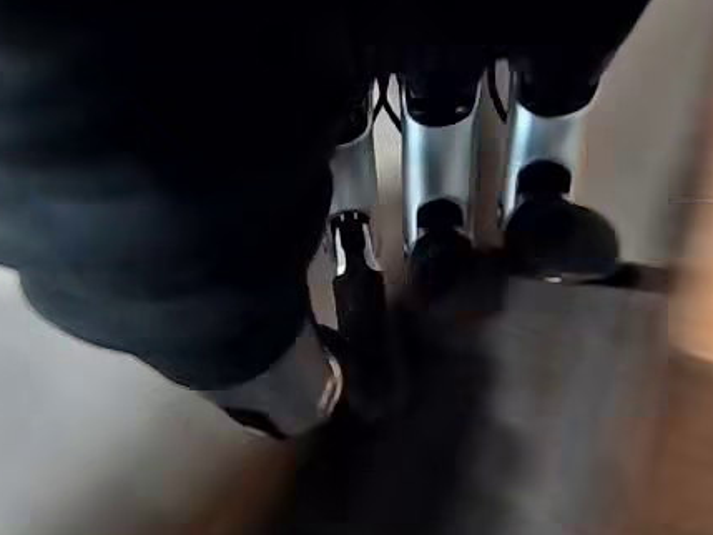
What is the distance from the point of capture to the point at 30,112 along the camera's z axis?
2.35 inches

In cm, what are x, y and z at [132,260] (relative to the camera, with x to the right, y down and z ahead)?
(-3.4, -0.1, 7.8)

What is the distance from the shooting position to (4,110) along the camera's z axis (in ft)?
0.20

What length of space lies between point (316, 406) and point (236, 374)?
49 millimetres

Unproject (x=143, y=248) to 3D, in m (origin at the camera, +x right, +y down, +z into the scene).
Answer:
(-0.032, -0.003, 0.077)

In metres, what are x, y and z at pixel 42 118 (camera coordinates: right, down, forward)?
(-0.036, -0.017, 0.061)

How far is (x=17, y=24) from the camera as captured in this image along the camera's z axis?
53 millimetres

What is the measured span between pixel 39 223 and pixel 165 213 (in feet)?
0.06

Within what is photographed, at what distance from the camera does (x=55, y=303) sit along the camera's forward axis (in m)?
0.09

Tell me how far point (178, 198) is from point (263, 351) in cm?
4.4

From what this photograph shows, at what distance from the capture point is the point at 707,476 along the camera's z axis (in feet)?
1.17

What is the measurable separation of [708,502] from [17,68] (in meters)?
0.47

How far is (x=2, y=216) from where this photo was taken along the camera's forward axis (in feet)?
0.24

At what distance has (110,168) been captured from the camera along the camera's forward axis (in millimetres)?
67

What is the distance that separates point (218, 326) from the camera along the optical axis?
97 millimetres

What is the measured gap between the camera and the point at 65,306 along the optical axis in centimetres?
9.0
